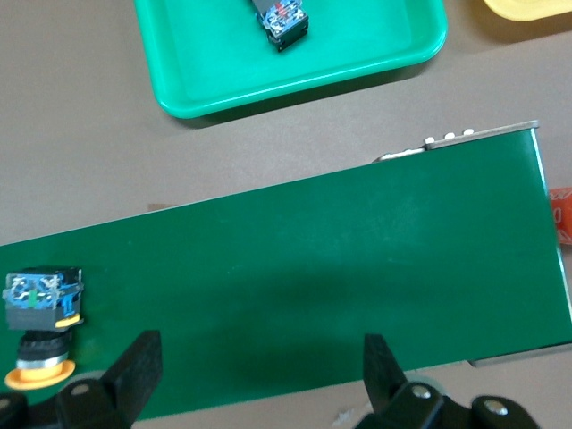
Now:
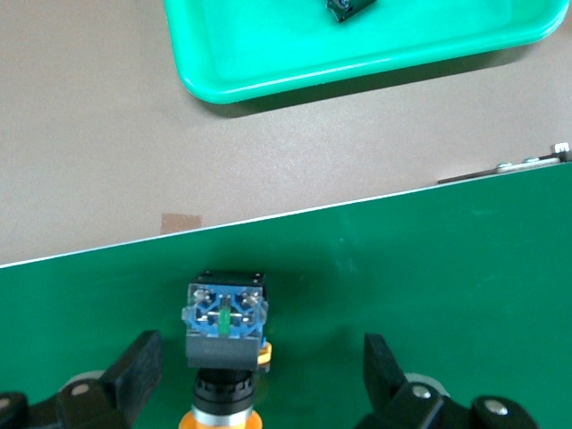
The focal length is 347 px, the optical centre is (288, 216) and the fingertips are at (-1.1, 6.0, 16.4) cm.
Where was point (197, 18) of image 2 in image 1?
[170, 54]
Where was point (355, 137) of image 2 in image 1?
[294, 139]
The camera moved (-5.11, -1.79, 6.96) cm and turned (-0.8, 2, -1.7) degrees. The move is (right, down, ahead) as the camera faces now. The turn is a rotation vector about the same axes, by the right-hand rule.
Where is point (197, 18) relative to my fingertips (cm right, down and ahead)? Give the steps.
Same point in image 1: (170, 54)
Lens distortion: small
Corrected for the turn = (170, 54) rotated by (0.8, -2, 1.7) degrees = (161, 42)
Parallax in x = 161 − 197 = -36 px
Pixels from centre = 161 − 288 = -127 px
Depth = (focal length × move right − pixels from centre × move ahead) ÷ parallax = (347 × (-5.11) − (-127) × 6.96) ÷ (-36) = (-1773.17 − (-883.92)) ÷ (-36) = -889.25 ÷ (-36) = 24.7 cm
Right of the camera ≈ -6.5 cm
Down from the camera ≈ -14.3 cm
From the fingertips = (right, down, depth) − fingertips = (-6.5, -14.3, 24.7) − (-1.1, 6.0, 16.4) = (-5.4, -20.3, 8.3) cm
Between the fingers? no
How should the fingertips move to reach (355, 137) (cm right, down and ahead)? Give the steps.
Same point in image 1: (294, 139)
Lens distortion: small
Corrected for the turn = (294, 139) rotated by (0.8, -2, 1.7) degrees = (284, 134)
Parallax in x = 284 − 355 = -71 px
Pixels from centre = 284 − 288 = -4 px
Depth = (focal length × move right − pixels from centre × move ahead) ÷ parallax = (347 × (-5.11) − (-4) × 6.96) ÷ (-71) = (-1773.17 − (-27.84)) ÷ (-71) = -1745.33 ÷ (-71) = 24.6 cm
Right of the camera = (x − centre x) × depth ÷ focal length = (355 − 288) × 24.6 ÷ 347 = 4.7 cm
Down from the camera = (y − centre y) × depth ÷ focal length = (137 − 216) × 24.6 ÷ 347 = -5.6 cm
From the fingertips = (right, down, depth) − fingertips = (4.7, -5.6, 24.6) − (-1.1, 6.0, 16.4) = (5.8, -11.6, 8.2) cm
Between the fingers? no
